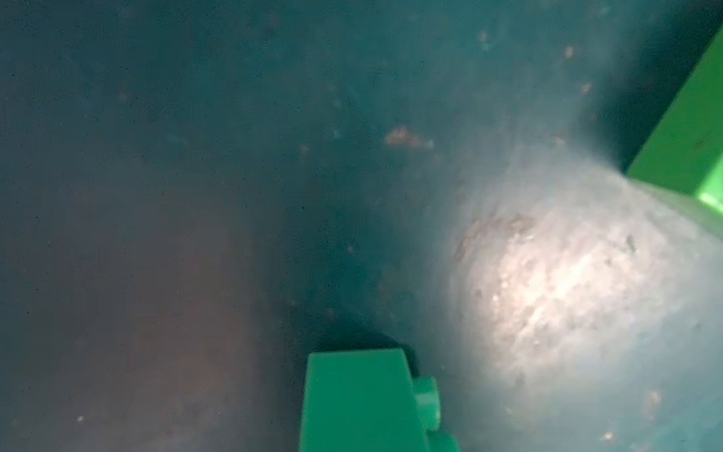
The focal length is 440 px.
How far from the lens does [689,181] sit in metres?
0.06

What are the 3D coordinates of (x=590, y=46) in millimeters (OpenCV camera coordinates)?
(38, -27, 73)

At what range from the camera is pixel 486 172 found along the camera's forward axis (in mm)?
79

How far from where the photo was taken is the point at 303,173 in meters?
0.08

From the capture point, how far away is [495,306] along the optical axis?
8.5 centimetres

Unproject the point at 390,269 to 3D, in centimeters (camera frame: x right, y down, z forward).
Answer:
(0.6, 0.8, 8.4)

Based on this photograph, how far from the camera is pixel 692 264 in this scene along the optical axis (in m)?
0.08

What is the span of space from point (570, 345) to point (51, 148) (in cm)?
10.3

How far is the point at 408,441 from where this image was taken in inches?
2.57

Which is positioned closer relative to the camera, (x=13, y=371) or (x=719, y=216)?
(x=719, y=216)

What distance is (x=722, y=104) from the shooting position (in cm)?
6.5

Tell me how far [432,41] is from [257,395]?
7.3 centimetres

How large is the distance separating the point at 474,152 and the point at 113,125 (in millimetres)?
63

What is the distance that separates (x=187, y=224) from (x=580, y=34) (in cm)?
7.5

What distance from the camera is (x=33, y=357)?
0.09 m

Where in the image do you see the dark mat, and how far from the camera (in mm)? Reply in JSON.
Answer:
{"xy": [100, 171], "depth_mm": 81}

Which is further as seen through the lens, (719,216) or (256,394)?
(256,394)
